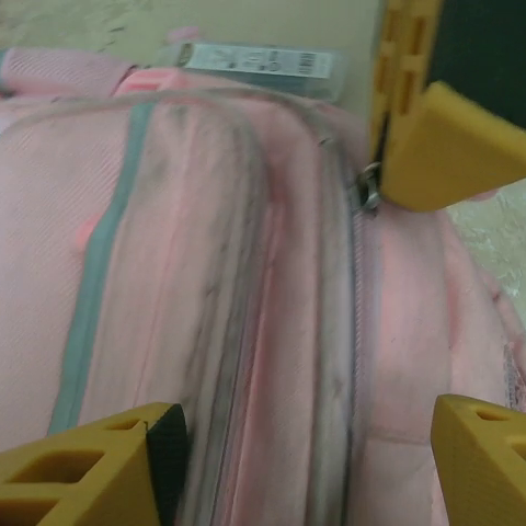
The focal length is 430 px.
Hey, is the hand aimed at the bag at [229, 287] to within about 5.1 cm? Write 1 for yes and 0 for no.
1
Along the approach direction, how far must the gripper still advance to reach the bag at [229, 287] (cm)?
Estimated 3.0 cm.
